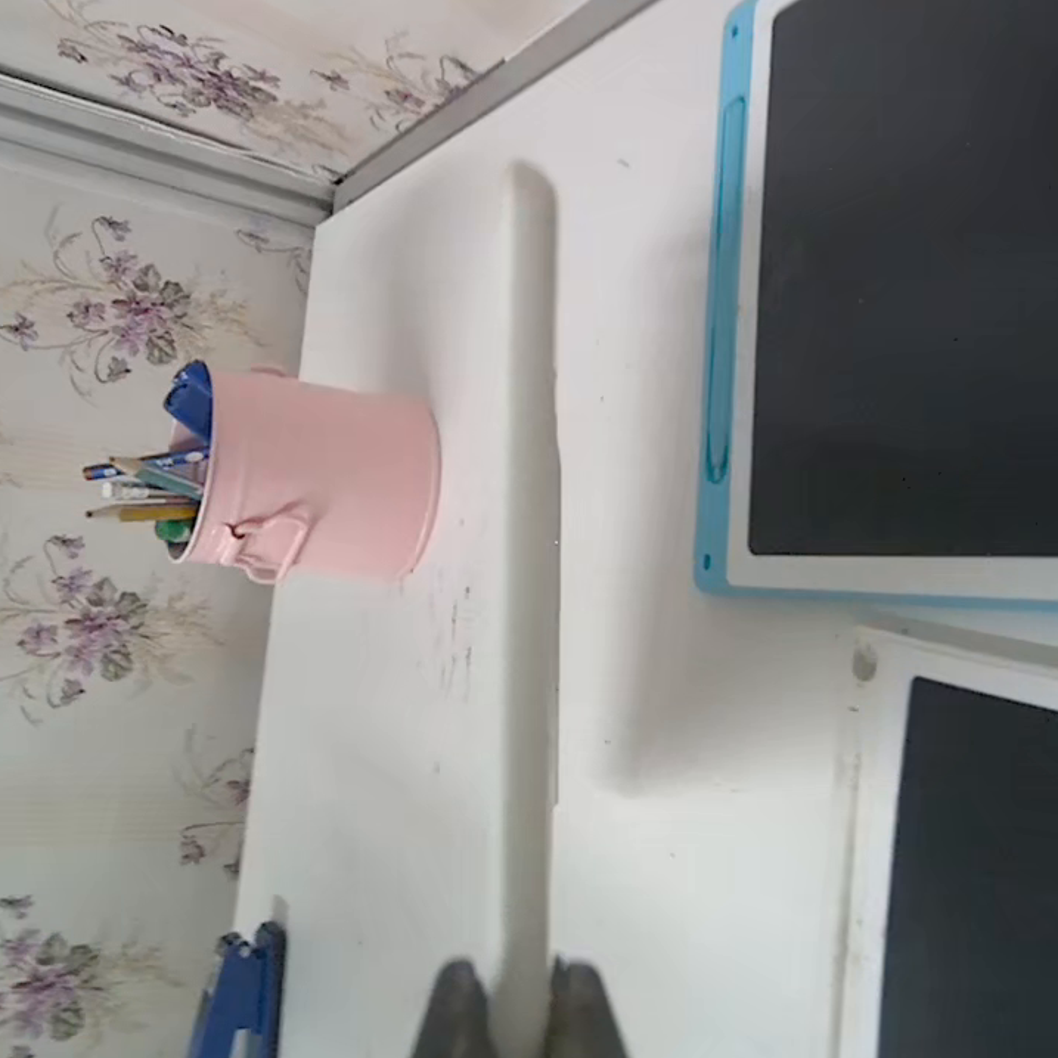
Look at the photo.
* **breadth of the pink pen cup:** 4.5 inches
